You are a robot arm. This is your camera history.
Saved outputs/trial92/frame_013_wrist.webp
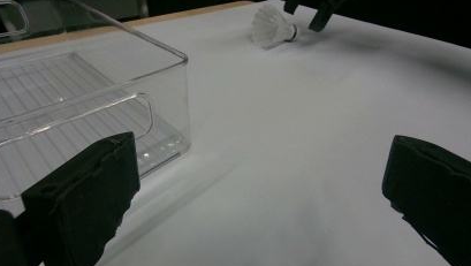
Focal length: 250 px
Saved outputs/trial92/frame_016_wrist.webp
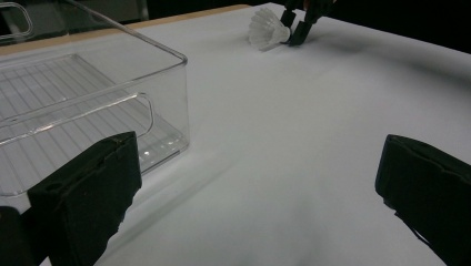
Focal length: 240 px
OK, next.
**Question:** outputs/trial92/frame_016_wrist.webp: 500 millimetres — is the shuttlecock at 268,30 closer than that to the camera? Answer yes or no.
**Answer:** Yes.

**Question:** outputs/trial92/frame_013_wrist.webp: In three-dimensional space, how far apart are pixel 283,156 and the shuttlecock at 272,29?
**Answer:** Approx. 265 millimetres.

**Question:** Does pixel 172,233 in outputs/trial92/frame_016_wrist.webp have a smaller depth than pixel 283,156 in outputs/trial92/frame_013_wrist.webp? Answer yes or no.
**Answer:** Yes.

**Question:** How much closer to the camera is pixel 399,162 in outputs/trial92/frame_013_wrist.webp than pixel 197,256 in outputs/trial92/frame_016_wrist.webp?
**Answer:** 63 millimetres.

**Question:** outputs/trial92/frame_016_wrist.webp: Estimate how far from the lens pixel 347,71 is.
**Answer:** Approx. 355 millimetres.

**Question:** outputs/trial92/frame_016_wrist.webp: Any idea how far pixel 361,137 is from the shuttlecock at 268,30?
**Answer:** Approx. 247 millimetres.

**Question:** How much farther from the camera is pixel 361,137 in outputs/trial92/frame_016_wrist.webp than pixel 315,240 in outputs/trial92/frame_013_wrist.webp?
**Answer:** 81 millimetres.

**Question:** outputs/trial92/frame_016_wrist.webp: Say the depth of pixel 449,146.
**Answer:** Approx. 236 millimetres.

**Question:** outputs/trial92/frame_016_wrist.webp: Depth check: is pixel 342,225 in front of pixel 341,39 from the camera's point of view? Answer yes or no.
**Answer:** Yes.

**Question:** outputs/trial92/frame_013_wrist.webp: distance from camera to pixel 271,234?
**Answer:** Approx. 157 millimetres.

